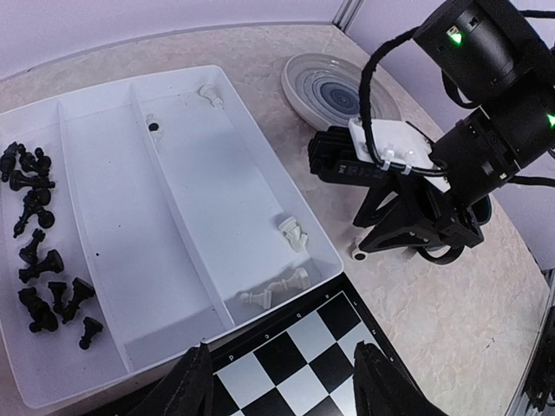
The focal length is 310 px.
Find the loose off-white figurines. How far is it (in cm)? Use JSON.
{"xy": [295, 233], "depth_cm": 27.5}
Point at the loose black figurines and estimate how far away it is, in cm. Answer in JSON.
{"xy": [53, 261], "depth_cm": 18.9}
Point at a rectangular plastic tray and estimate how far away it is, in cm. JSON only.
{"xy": [104, 216], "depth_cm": 23.5}
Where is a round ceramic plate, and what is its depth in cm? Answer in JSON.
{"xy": [333, 91], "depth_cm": 41.8}
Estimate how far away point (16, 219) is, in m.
0.201
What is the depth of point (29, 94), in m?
0.264
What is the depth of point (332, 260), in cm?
25.6
